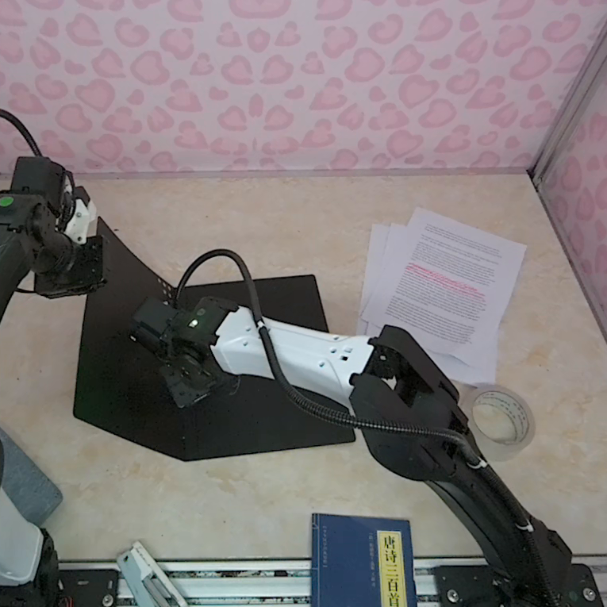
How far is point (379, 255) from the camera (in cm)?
110.3
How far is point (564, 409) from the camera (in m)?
0.919
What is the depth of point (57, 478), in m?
0.851
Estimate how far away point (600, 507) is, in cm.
83.1
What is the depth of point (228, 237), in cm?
112.4
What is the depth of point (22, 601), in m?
0.684
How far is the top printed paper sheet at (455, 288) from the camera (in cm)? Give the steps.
Opposite edges: (399, 275), (511, 302)
Real span ~ 19.2 cm
Span in pixels = sqrt((511 - 399)**2 + (302 - 275)**2) = 115 px
Focal length ~ 590 px
Distance from the camera = focal length * real span / span in pixels = 590 * 19.2 / 115 = 98.5 cm
